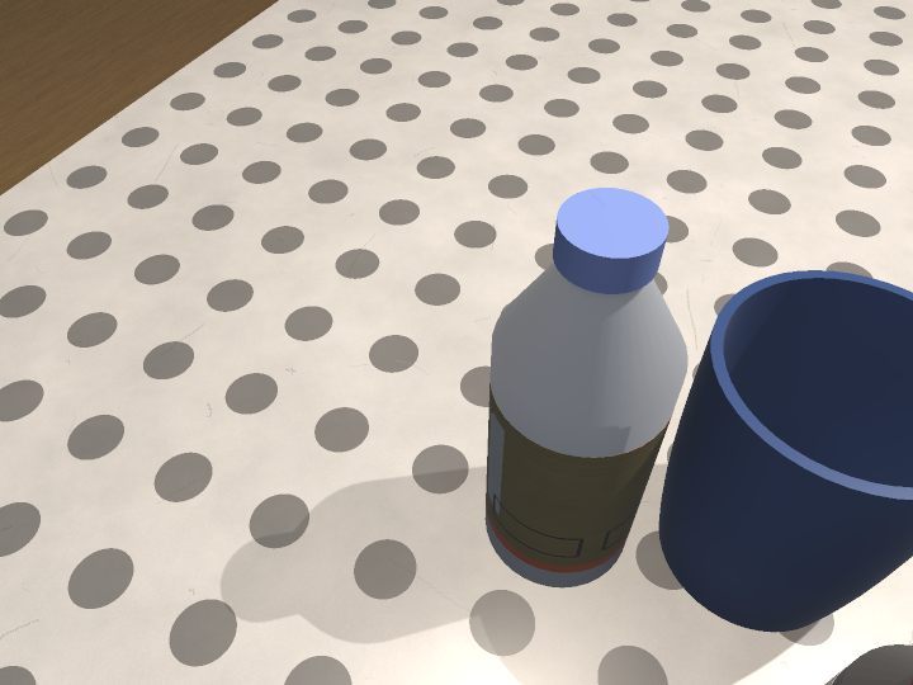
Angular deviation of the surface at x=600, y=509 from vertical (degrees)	0°
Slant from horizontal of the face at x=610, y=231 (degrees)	0°
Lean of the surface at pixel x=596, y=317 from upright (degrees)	29°
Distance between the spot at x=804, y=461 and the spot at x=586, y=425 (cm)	6.1 centimetres
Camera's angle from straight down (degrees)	41°
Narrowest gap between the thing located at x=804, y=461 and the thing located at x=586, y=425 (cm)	0.7 centimetres
